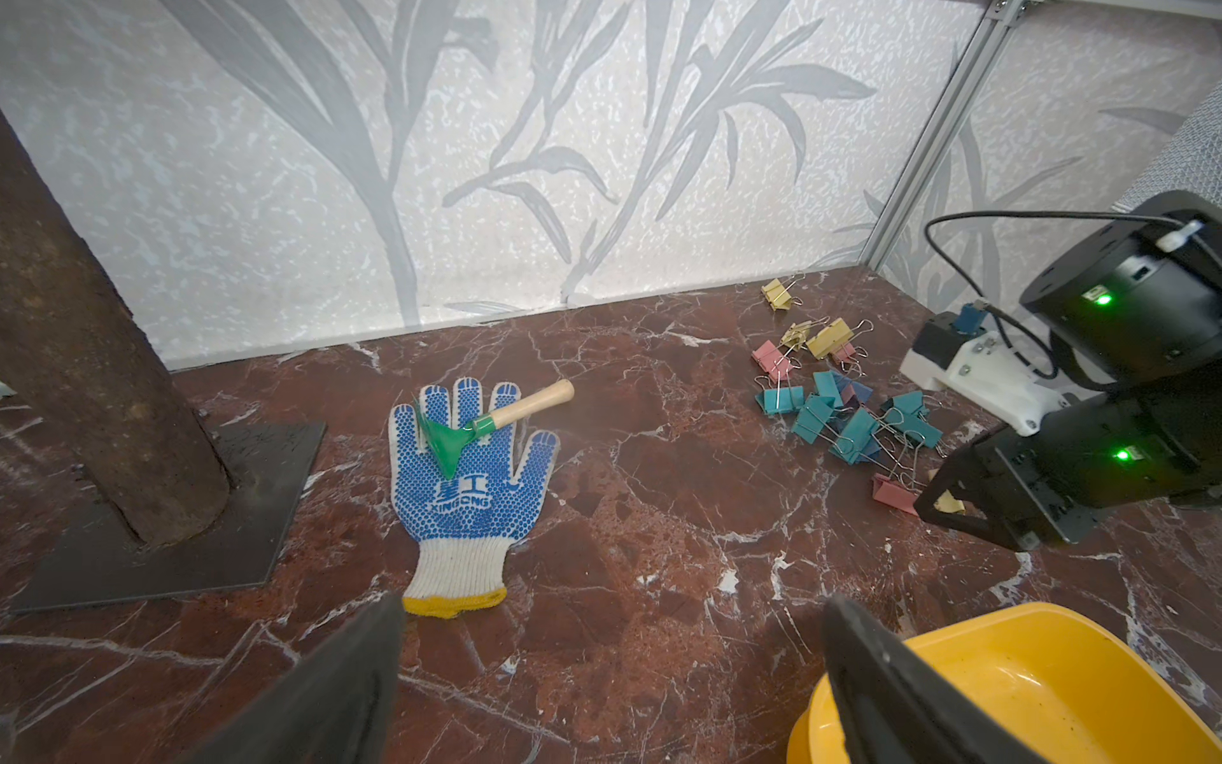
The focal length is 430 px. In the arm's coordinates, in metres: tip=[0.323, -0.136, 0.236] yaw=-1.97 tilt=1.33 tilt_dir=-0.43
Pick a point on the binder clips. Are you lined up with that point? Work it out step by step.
Binder clips: at (859, 421)
Spot straight below the gripper: below the picture
Offset right in the picture ≈ 0.281 m
Offset up in the picture ≈ 0.267 m
Picture right, in the arm's axes = (cos(yaw), sin(yaw)) = (cos(-1.97), sin(-1.97)) = (-0.389, -0.921)
Picture up, in the arm's axes = (-sin(yaw), cos(yaw)) = (0.921, -0.389)
Move = offset right · picture right + offset up · picture up = 0.281 · (-0.389, -0.921) + 0.267 · (0.921, -0.389) = (0.137, -0.363) m
New position = tip + move = (0.323, -0.136) + (0.137, -0.363) = (0.460, -0.499) m
Distance to move = √(0.137² + (-0.363)²) = 0.388 m
Lined up (within 0.02 m)? 0.388 ≥ 0.02, so no
